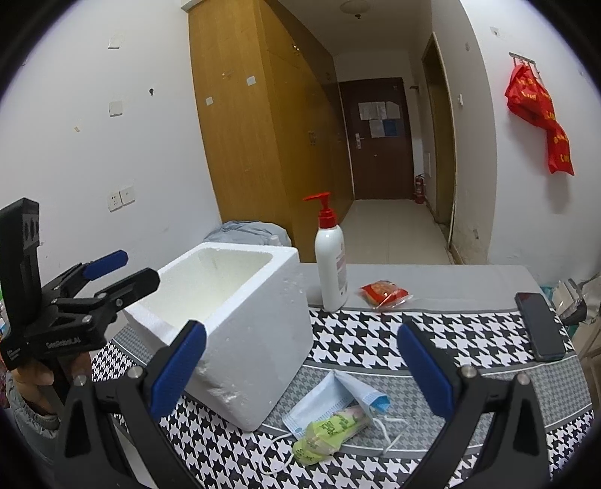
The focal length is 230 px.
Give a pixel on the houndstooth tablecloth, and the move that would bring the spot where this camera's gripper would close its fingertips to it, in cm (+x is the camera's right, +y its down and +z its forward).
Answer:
[361, 339], offset (9.0, 8.9, 19.6)

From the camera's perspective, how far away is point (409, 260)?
187.0cm

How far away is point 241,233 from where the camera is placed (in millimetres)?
1501

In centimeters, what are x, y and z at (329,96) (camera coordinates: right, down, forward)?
(36.2, -204.6, 241.8)

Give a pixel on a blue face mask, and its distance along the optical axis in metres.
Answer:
(338, 394), 0.232 metres

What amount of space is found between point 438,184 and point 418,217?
1.877 ft

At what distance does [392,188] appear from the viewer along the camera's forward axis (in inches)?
135.97

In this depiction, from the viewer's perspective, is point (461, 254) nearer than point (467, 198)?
No

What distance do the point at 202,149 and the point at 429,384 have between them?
177.5 cm

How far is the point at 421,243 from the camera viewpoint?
82.93 inches

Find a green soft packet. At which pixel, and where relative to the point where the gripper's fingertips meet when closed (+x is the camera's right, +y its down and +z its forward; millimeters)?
(331, 432), offset (28, 131, 41)

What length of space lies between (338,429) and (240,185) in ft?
5.096

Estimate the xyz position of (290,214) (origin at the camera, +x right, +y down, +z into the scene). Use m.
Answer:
(-0.066, -0.276, 1.514)

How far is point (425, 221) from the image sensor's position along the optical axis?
2.557 metres

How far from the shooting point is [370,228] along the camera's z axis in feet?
8.634

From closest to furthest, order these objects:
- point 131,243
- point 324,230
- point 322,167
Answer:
point 324,230, point 131,243, point 322,167

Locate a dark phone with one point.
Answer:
(539,327)

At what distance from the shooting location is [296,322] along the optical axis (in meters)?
0.272

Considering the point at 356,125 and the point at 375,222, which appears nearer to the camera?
the point at 375,222

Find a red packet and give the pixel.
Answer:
[382,293]

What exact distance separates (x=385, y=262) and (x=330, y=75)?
268.9 cm

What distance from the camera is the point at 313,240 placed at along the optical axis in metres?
1.935
